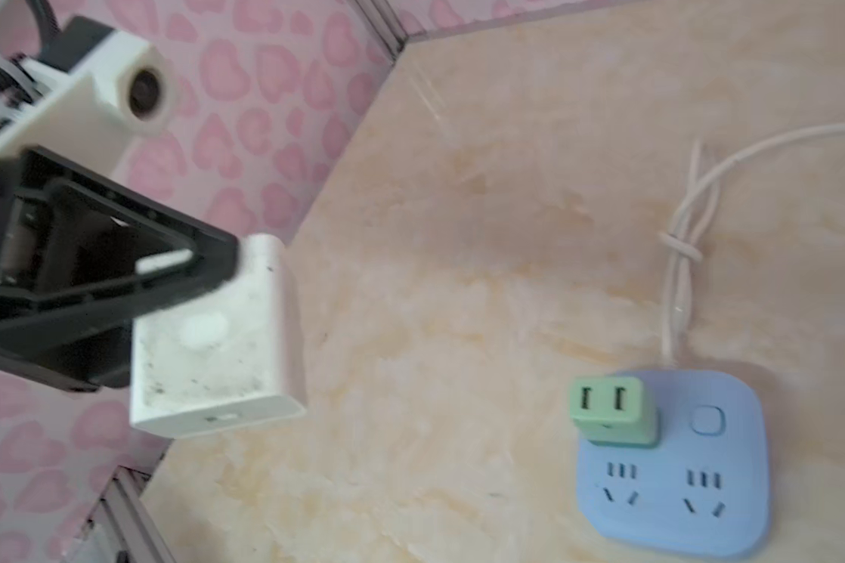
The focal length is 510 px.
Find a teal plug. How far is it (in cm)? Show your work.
Pixel: (612, 404)
Opposite edges: (613, 375), (613, 443)
Apparent size = 443 - 375 = 68 px
True size ≈ 3.8 cm
Distance from the camera = focal length · true size / apparent size = 510 · 3.8 / 68 = 28.5 cm
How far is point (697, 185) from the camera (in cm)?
34.5
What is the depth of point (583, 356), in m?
0.384
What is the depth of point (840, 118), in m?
0.349
